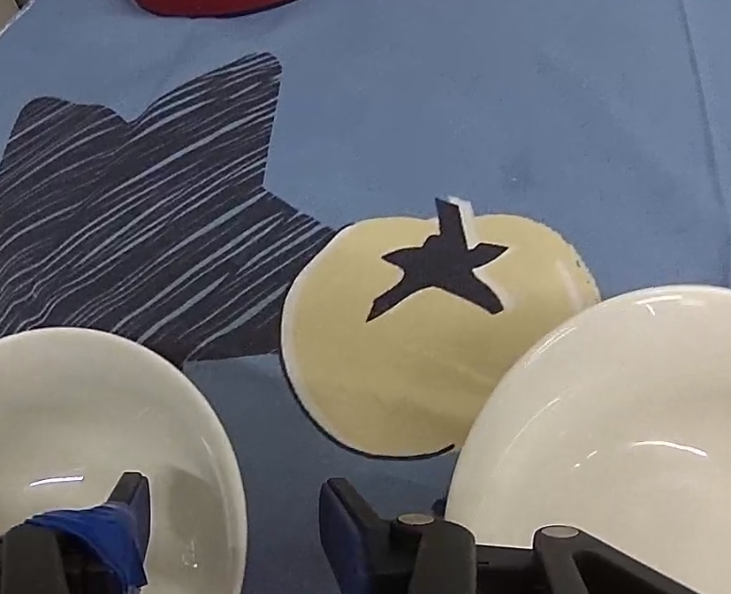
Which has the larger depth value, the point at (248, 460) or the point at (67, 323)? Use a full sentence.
Between the point at (248, 460) and the point at (67, 323), the one lying at greater depth is the point at (67, 323).
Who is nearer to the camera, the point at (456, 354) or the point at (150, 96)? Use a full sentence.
Measured from the camera, the closer of the point at (456, 354) and the point at (150, 96) is the point at (456, 354).
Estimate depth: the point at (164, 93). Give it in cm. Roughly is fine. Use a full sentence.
Along the camera's viewing axis, the point at (164, 93) is 29 cm out.
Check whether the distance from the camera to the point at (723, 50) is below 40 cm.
Yes
